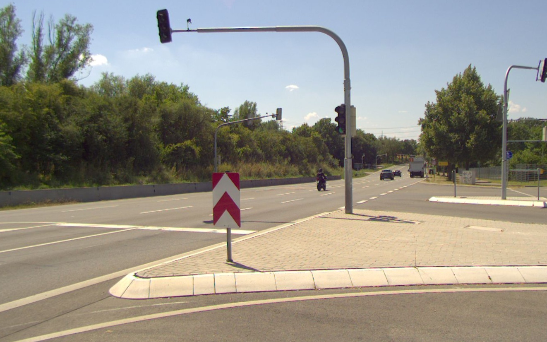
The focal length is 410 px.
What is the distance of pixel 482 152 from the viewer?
38.5 m

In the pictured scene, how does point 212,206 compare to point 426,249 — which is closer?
point 212,206

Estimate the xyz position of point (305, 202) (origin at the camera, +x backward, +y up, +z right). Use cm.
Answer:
(-1729, -129, 137)

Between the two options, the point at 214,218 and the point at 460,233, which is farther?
the point at 460,233

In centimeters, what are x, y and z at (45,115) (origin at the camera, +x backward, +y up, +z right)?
(-2628, 340, -1446)

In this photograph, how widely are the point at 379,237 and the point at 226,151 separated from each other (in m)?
39.8

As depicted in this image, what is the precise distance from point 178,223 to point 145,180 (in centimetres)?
2037

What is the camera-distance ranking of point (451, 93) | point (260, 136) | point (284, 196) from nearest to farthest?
point (284, 196)
point (451, 93)
point (260, 136)

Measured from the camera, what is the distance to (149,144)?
3344 cm

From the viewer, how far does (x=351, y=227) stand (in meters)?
8.82

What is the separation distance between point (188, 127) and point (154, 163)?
673 cm

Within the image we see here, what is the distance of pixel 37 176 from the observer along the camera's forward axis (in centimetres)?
2383

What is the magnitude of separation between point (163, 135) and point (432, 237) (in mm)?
32311

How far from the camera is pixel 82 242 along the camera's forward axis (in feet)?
27.8

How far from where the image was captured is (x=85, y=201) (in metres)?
22.2

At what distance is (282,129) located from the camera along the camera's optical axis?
237 ft

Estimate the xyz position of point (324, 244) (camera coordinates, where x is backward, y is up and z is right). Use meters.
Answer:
(-7.02, -1.21, 0.89)

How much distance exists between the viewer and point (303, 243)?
283 inches

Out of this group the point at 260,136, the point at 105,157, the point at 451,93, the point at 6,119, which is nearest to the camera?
the point at 6,119

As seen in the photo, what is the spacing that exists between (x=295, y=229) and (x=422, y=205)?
8.62 metres

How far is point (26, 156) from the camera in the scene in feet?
82.9

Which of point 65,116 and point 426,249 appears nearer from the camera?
point 426,249

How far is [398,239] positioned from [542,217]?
23.5 feet
